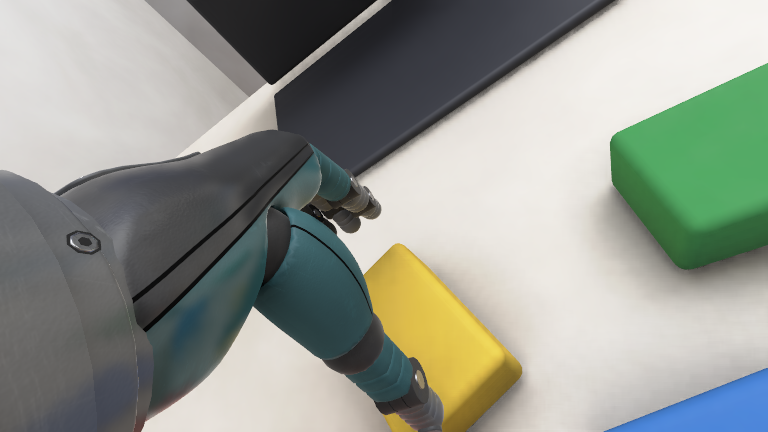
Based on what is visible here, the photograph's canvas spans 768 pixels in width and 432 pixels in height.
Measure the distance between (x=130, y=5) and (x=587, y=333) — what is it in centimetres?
176.1

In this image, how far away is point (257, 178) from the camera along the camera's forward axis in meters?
0.09

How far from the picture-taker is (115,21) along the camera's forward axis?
1.16m

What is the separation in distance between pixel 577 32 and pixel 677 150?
19.1 centimetres

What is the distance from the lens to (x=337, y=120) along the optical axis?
414mm

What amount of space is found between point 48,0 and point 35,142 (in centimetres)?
55.1

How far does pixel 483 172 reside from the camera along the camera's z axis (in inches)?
11.08

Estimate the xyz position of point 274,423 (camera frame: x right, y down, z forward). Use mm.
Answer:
(-85, 161, 267)

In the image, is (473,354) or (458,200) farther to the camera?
(458,200)

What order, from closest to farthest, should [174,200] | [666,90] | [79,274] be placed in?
[79,274]
[174,200]
[666,90]

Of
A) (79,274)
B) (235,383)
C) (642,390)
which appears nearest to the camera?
(79,274)

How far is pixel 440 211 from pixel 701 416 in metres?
0.19

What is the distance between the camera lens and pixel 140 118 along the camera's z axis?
3.307 ft

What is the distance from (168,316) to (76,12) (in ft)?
4.74

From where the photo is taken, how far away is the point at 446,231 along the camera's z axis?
0.27m

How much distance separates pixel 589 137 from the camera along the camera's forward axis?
248 mm

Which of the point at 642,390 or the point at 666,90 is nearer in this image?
the point at 642,390

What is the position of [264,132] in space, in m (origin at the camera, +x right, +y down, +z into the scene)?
(-0.043, -0.030, 0.123)

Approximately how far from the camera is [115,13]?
1186 mm

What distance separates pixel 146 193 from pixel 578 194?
0.800 ft

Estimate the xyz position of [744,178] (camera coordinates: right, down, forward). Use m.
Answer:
(0.155, -0.016, 0.147)

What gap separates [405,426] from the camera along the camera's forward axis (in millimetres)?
169
